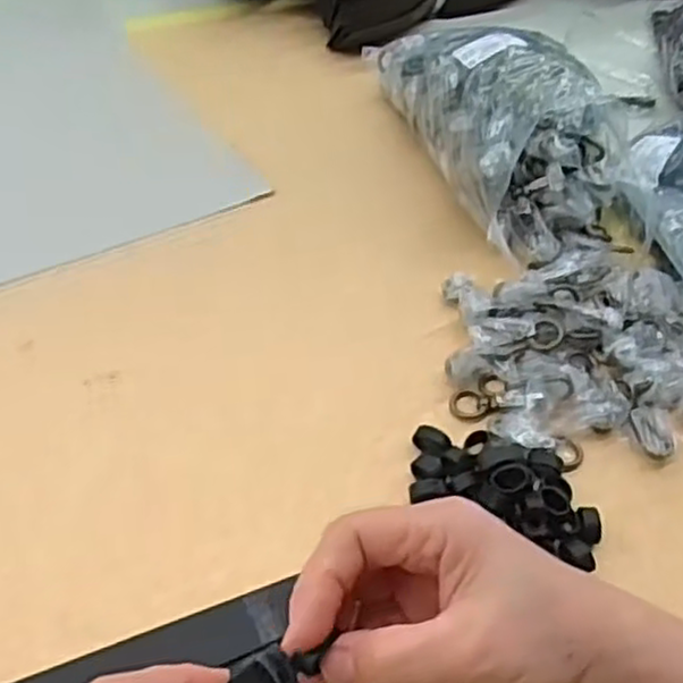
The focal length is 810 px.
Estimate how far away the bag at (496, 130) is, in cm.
63.2
